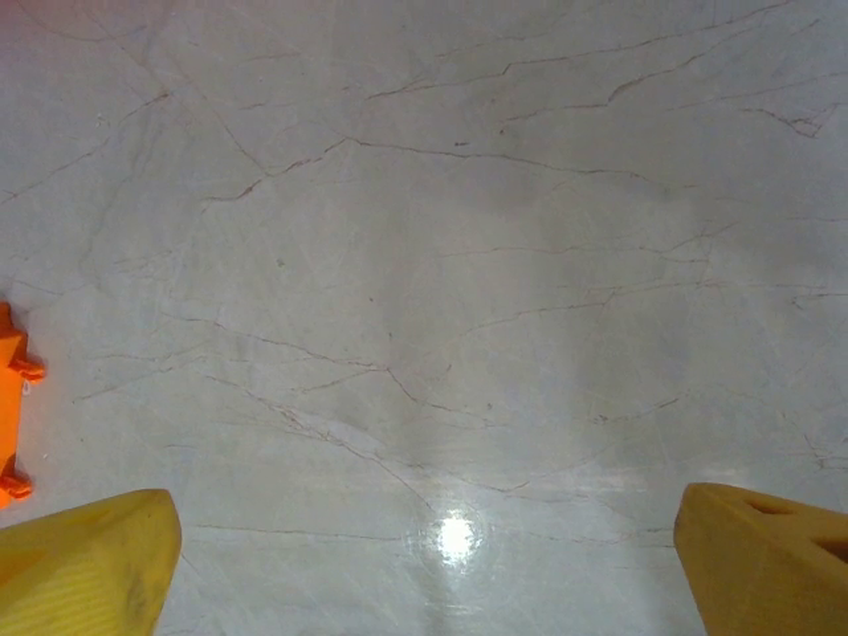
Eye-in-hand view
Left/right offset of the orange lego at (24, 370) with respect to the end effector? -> left 0.189 m
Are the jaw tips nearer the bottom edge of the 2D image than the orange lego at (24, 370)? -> yes
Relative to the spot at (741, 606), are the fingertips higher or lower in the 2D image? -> higher
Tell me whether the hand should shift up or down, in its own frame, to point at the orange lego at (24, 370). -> down
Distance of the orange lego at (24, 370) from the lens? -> 0.244 m
